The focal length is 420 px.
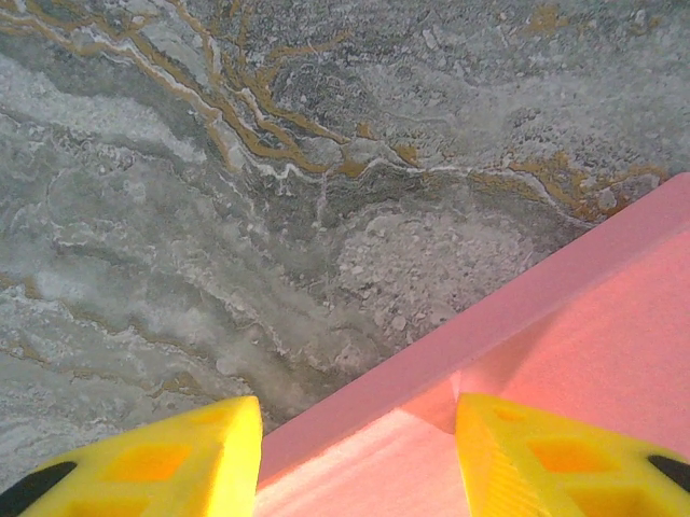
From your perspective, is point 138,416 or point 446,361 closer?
point 446,361

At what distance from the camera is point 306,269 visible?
0.386 feet

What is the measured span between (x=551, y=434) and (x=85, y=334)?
123 mm

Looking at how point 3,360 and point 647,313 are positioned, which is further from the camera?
point 3,360

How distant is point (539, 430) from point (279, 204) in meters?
0.081

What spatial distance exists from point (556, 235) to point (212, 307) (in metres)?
0.097

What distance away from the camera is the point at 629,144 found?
0.111 metres

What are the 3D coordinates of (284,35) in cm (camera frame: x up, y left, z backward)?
(5.9, 1.7, -11.0)

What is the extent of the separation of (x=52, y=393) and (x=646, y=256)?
0.539 feet

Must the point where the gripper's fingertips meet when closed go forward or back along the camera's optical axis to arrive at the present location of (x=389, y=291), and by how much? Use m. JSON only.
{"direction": "forward", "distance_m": 0.025}

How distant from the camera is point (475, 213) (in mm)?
114

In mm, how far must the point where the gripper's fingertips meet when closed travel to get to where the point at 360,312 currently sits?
33

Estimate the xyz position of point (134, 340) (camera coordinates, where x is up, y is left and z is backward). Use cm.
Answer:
(-2.4, 6.3, -12.2)

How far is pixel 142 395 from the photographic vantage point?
0.124 meters

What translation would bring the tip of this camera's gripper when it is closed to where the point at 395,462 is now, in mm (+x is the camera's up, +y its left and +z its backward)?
(-18, -10, -17)

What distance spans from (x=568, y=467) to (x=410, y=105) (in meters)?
0.089

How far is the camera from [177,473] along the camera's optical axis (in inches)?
2.40

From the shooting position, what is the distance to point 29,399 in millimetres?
125

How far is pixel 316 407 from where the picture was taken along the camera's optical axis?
0.121 metres

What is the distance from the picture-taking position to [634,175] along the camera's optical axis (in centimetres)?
11.2

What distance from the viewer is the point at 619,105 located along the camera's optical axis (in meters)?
0.110

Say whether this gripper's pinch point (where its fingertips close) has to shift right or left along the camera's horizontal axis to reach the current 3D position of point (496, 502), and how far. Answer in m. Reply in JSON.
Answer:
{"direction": "right", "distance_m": 0.023}

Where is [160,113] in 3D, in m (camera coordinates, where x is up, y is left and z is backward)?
(0.039, 0.051, -0.113)

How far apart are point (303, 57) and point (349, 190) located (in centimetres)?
3.7
